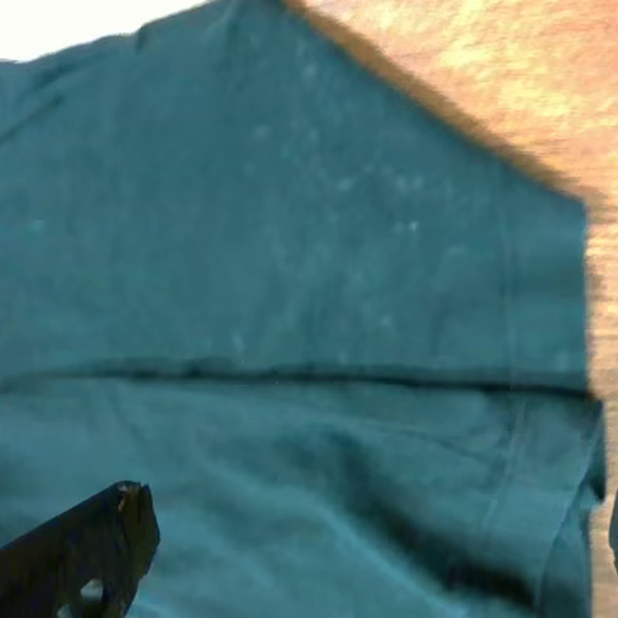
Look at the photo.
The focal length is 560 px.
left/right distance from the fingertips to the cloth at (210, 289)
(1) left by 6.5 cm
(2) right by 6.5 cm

1

